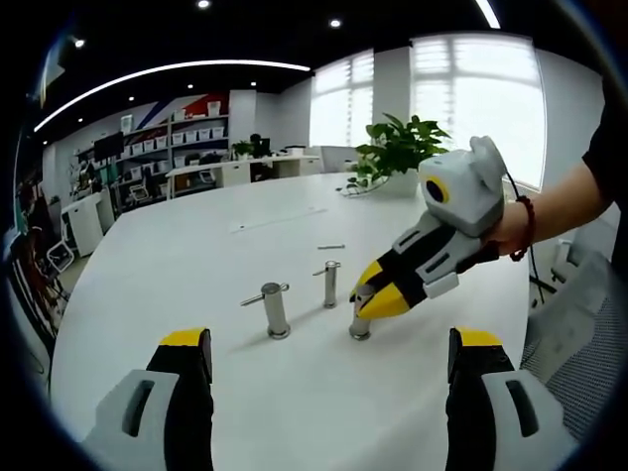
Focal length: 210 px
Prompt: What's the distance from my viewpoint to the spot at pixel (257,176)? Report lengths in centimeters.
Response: 391.3

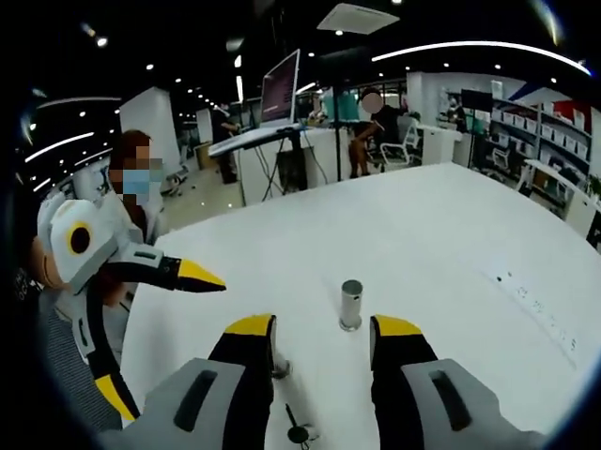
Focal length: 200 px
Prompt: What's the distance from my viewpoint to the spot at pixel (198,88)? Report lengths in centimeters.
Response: 329.5

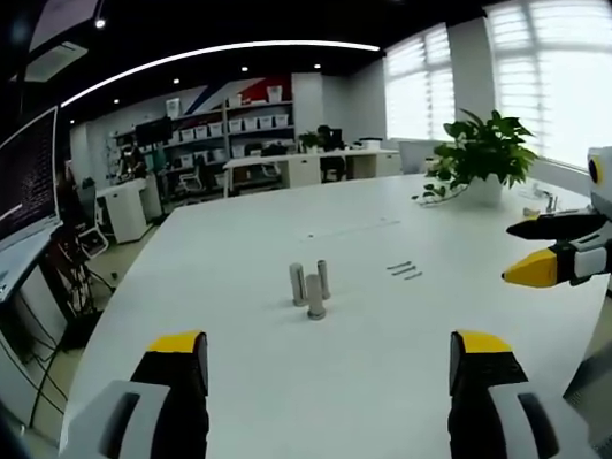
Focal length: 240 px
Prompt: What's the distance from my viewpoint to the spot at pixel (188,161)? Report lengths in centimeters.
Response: 472.8

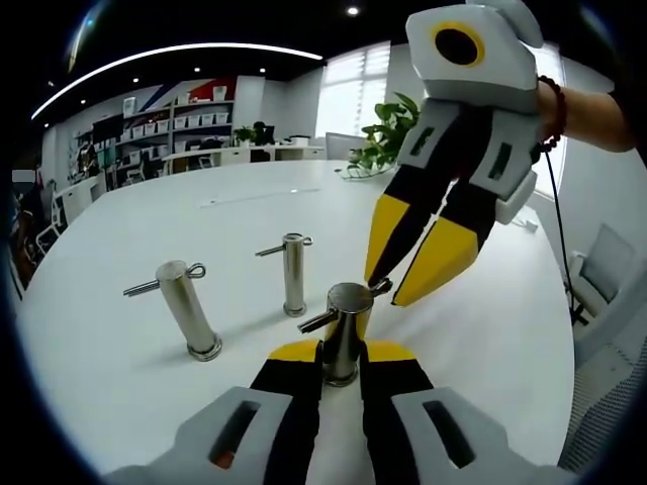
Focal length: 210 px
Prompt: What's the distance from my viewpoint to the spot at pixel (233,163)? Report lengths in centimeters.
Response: 243.6

